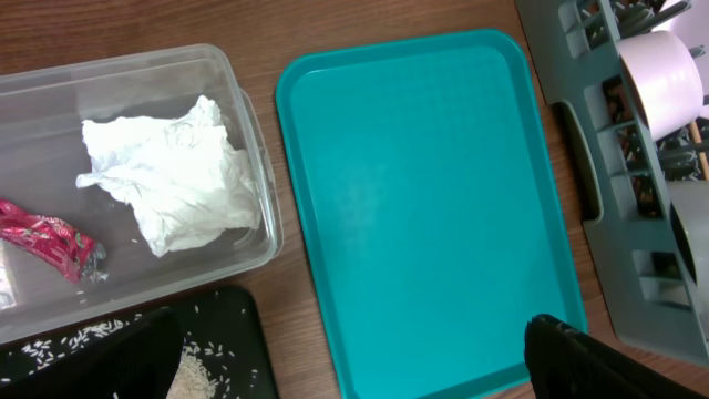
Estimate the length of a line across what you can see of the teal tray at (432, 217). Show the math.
True size ≈ 30.6 cm
Opposite edges: (306, 245), (555, 189)
Size in the image = √((555 - 306)² + (245 - 189)²) = 255 px
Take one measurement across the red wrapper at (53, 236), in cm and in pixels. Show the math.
True size ≈ 3.7 cm
Opposite edges: (40, 258), (62, 222)
Size in the image = √((62 - 40)² + (258 - 222)²) = 42 px
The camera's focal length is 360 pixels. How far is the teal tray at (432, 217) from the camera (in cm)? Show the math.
Distance = focal length × true size / size in the image = 360 × 30.6 / 255 = 43.2 cm
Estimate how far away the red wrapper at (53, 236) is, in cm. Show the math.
Distance = focal length × true size / size in the image = 360 × 3.7 / 42 = 31.7 cm
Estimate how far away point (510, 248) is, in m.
0.432
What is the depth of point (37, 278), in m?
0.344
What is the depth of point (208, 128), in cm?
35.1
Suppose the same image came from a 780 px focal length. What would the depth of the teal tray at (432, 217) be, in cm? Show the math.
Distance = focal length × true size / size in the image = 780 × 30.6 / 255 = 93.6 cm
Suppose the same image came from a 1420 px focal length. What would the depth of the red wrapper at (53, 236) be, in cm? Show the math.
Distance = focal length × true size / size in the image = 1420 × 3.7 / 42 = 125.1 cm
